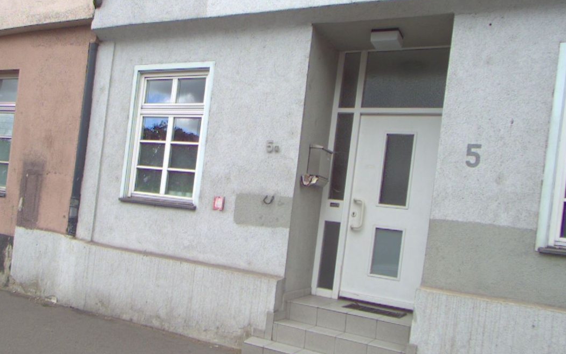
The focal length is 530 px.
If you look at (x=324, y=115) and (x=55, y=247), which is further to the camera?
(x=55, y=247)

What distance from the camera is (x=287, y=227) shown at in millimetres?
5689

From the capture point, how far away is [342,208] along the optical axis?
6447 millimetres

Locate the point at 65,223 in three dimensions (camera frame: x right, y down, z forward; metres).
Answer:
(-2.94, 0.59, 6.84)

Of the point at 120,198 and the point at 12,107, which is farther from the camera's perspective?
the point at 12,107

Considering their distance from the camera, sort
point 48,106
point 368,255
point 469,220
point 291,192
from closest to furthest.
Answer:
point 469,220 < point 291,192 < point 368,255 < point 48,106

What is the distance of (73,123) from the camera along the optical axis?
6.97 m

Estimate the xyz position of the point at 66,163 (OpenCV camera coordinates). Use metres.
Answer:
(-2.96, -0.20, 6.96)

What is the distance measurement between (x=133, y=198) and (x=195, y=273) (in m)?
1.41

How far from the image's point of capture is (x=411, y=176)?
243 inches

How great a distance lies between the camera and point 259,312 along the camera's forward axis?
217 inches

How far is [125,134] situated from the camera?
22.2 feet

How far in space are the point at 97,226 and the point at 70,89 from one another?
1871 mm

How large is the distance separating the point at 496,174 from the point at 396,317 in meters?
1.72

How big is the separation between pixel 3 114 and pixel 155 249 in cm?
361

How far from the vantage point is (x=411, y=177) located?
618cm

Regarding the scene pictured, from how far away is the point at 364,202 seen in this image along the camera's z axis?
632 centimetres

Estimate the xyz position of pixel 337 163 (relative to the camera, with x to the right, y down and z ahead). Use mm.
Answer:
(636, -150, 6630)

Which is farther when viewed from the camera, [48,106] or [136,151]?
[48,106]

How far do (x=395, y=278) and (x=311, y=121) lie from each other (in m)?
1.92

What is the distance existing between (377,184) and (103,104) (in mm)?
3645

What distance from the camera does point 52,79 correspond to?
725 cm

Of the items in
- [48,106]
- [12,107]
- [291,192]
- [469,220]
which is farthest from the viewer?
[12,107]
